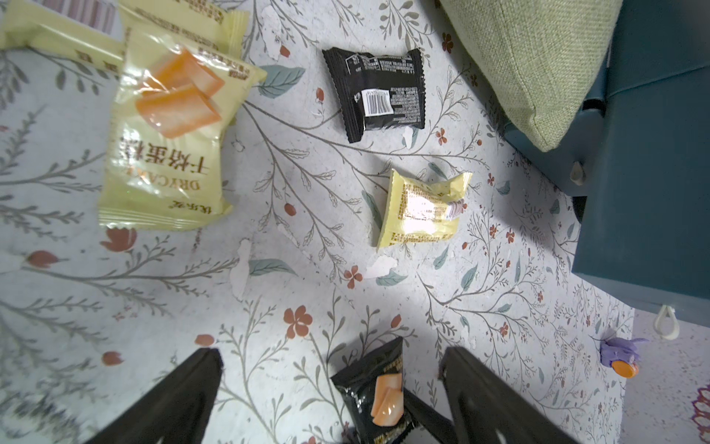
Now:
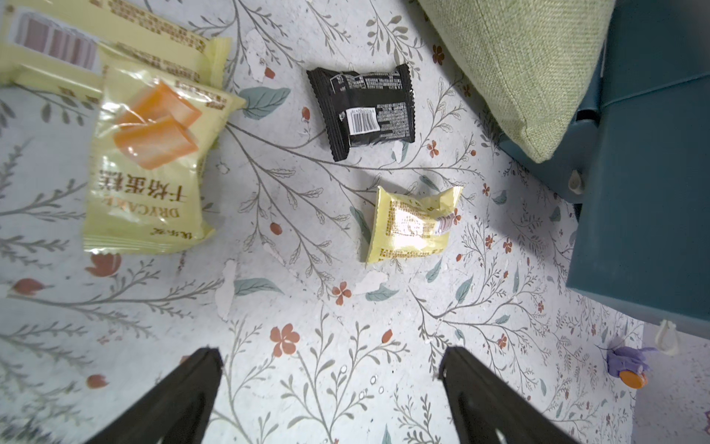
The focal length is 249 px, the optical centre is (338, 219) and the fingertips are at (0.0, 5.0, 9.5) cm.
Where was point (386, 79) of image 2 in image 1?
[400, 63]
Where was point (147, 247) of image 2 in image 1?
[164, 223]
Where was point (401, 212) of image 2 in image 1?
[414, 196]
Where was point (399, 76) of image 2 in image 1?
[412, 60]
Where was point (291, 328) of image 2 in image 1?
[304, 310]
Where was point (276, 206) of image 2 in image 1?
[291, 187]
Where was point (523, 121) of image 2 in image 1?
[532, 109]
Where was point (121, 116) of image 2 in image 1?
[143, 82]
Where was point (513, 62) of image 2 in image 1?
[526, 47]
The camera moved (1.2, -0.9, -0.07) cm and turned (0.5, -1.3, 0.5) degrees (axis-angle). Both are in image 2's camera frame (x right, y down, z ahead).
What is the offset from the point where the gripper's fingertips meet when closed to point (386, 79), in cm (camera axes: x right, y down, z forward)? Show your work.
Match in image 1: (400, 63)
Lens distortion: small
Without the rotation = (400, 63) rotated by (-0.5, 1.3, -0.5) degrees = (404, 65)
Parallax in x = 404 - 386 = 18 px
Pixels from centre = 404 - 338 = 66 px
Depth = (focal length · move right - pixels from centre · move ahead) / parallax = (249 · 1.2 - 66 · (-0.07)) / 18 = (298.8 - (-4.62)) / 18 = 303.42 / 18 = 16.9 cm
Right of the camera ≈ 3.3 cm
Down from the camera ≈ -8.9 cm
Offset = (right, down, depth) - fingertips = (3.3, -8.9, 16.9) - (0.0, 5.0, 9.5) = (3.3, -13.9, 7.4) cm
Would the fingertips close on that exact spot? no
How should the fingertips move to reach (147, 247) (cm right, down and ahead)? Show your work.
Match in image 1: (164, 223)
Lens distortion: small
Without the rotation = (164, 223) rotated by (-0.5, 1.3, -0.5) degrees = (172, 227)
Parallax in x = 172 - 147 = 25 px
Pixels from centre = 172 - 338 = -166 px
Depth = (focal length · move right - pixels from centre · move ahead) / parallax = (249 · 1.2 - (-166) · (-0.07)) / 25 = (298.8 - 11.62) / 25 = 287.18 / 25 = 11.5 cm
Right of the camera = (x - centre x) · depth / focal length = (147 - 338) · 11.5 / 249 = -8.8 cm
Down from the camera = (y - centre y) · depth / focal length = (247 - 219) · 11.5 / 249 = 1.3 cm
Offset = (right, down, depth) - fingertips = (-8.8, 1.3, 11.5) - (0.0, 5.0, 9.5) = (-8.8, -3.7, 2.0) cm
Would the fingertips close on that exact spot? no
